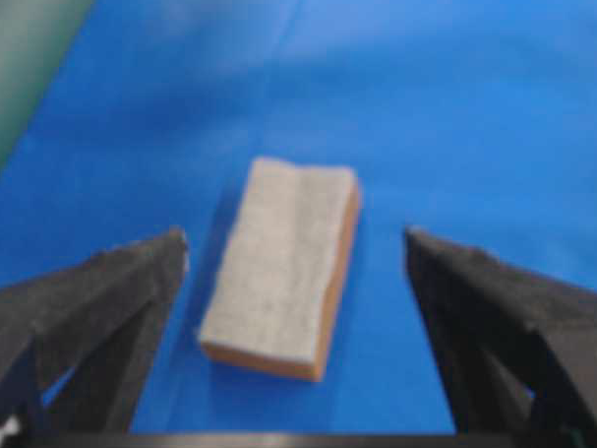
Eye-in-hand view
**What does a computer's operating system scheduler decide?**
Which task runs next on the processor

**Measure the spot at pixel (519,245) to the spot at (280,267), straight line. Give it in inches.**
4.8

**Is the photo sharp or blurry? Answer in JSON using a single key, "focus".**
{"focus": "blurry"}

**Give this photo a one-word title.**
Block

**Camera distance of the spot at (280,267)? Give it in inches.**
11.0

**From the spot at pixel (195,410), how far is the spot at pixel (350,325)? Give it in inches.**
3.2

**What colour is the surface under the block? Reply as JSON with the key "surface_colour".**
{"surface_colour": "blue"}

